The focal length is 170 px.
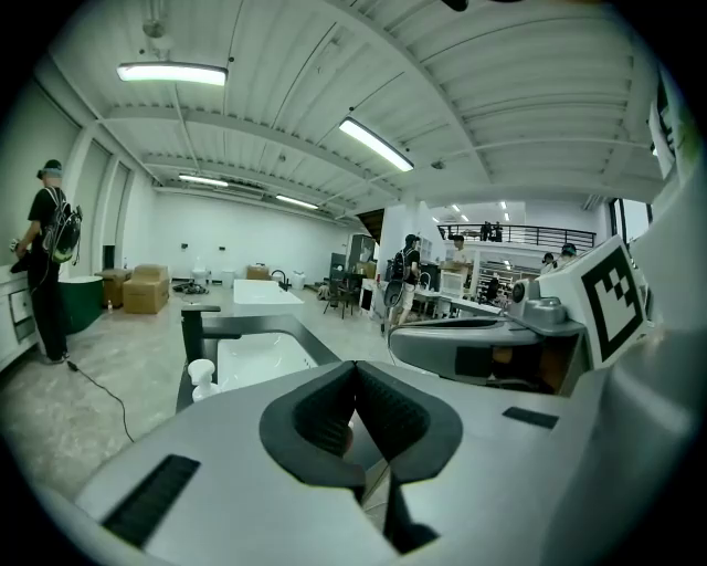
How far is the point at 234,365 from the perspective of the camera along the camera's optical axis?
518 mm

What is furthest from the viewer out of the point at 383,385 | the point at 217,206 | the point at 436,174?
the point at 217,206

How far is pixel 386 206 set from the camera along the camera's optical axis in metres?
4.059

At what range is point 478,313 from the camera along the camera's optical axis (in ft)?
7.721

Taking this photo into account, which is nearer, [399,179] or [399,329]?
[399,329]

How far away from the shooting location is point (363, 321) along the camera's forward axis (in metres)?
3.580

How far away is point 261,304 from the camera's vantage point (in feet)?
5.609

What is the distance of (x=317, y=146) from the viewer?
94.62 inches

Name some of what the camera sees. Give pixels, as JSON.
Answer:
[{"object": "person", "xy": [45, 260]}, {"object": "small white pump bottle", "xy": [201, 373]}]

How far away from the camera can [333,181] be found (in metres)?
3.745

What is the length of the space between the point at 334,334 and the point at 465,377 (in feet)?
9.195

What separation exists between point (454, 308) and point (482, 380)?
3.359 m

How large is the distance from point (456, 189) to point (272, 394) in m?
3.923

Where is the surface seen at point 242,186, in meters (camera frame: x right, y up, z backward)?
(-2.969, 2.559, -3.664)

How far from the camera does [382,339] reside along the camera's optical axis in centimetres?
278.8

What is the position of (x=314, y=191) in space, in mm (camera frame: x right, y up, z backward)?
(-1070, 2476, -4239)

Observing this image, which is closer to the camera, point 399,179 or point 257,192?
point 399,179

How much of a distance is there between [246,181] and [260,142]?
6.649ft
